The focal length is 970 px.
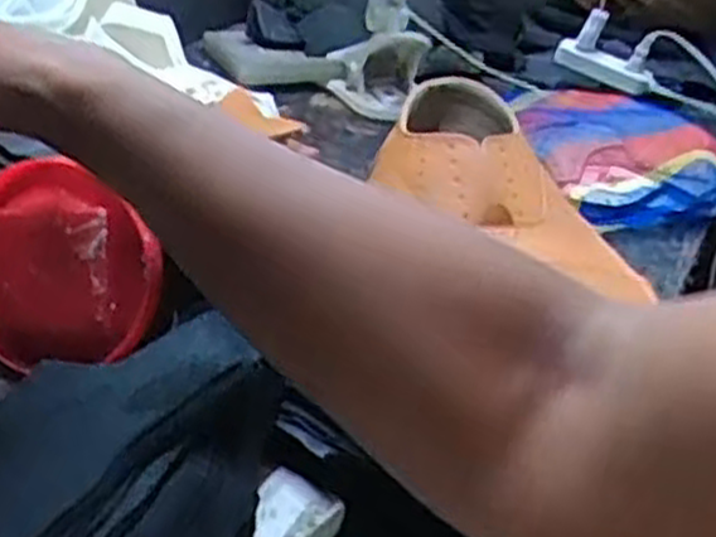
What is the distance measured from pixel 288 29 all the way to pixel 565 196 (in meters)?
0.440

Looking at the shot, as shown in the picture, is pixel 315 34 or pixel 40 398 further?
pixel 315 34

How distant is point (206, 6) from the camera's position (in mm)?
1102

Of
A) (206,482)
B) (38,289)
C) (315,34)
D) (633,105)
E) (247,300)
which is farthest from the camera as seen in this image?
(315,34)

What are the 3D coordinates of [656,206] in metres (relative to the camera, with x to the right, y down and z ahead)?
(0.238, -0.050, 0.802)

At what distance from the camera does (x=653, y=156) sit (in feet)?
2.711

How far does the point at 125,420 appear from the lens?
0.408 meters

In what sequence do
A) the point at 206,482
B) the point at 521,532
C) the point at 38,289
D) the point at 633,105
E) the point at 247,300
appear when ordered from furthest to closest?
1. the point at 633,105
2. the point at 38,289
3. the point at 206,482
4. the point at 247,300
5. the point at 521,532

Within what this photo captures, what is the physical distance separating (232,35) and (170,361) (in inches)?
29.76

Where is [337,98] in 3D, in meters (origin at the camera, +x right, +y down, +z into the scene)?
(-0.022, -0.176, 1.009)

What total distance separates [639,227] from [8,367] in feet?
1.602

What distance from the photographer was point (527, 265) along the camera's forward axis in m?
0.328

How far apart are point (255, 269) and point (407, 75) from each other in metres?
0.746

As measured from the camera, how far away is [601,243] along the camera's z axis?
0.733m

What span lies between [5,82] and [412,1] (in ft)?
2.571

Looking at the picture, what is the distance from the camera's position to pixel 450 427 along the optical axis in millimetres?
310

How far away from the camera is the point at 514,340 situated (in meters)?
0.312

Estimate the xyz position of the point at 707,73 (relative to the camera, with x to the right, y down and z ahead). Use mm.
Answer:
(372, -209, 1075)

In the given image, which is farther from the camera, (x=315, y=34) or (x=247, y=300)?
(x=315, y=34)

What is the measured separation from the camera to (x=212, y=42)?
3.640 feet

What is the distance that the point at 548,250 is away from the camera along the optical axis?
701 millimetres

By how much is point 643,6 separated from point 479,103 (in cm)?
58.4

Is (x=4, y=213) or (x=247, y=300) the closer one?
(x=247, y=300)
